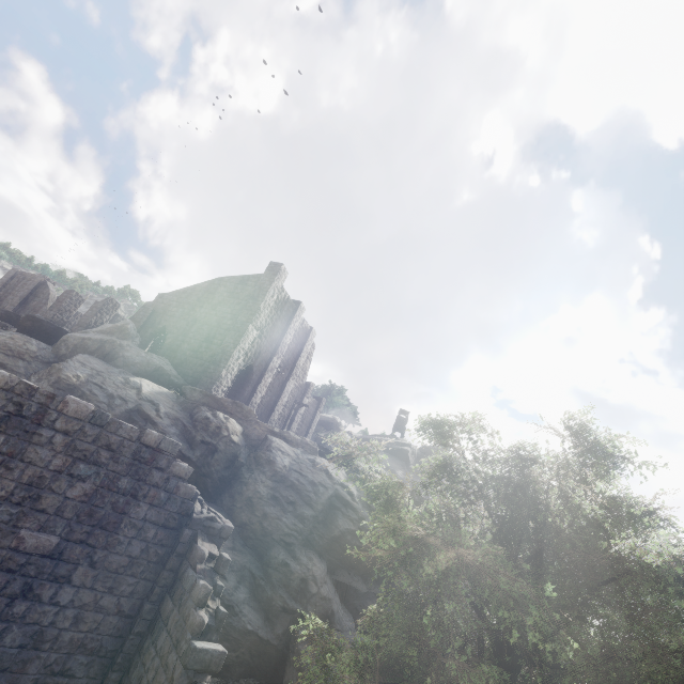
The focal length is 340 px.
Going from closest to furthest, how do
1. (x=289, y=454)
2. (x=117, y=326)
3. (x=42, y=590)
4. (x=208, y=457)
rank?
(x=42, y=590) → (x=208, y=457) → (x=289, y=454) → (x=117, y=326)

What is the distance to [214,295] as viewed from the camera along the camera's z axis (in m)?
28.5

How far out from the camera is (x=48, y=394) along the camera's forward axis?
27.6 ft

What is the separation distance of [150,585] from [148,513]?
6.05 feet

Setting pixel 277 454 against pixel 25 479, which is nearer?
pixel 25 479

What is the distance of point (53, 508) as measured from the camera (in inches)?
323

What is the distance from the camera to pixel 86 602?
831cm

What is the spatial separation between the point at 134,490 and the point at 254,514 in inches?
317

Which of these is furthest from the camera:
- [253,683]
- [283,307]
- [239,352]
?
[283,307]

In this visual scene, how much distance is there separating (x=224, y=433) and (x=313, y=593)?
8242 mm

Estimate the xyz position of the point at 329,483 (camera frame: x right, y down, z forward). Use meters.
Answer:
(-0.65, 7.54, 18.20)

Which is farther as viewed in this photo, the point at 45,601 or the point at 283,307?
the point at 283,307

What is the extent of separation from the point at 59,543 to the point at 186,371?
58.0 feet

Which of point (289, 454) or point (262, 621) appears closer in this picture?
point (262, 621)

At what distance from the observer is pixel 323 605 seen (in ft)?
48.6

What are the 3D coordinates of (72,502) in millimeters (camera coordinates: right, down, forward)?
(-6639, 3957, 8414)

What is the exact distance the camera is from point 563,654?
5316 millimetres

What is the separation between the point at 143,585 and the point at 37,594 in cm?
222

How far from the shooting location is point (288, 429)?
36062 millimetres

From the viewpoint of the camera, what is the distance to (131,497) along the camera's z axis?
918 cm

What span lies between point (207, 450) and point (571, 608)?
49.8 feet

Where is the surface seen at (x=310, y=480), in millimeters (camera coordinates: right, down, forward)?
(-1654, 7259, 17938)

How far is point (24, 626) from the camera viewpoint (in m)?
7.60
